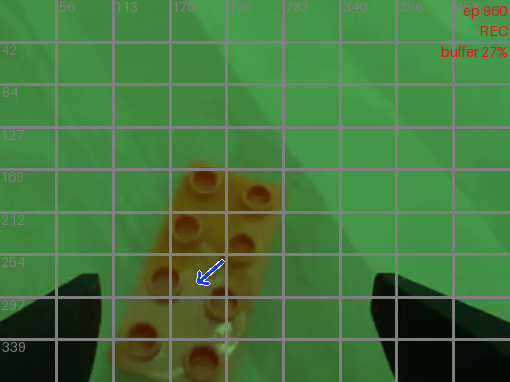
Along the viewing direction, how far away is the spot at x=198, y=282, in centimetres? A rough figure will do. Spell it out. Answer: Thirteen centimetres.
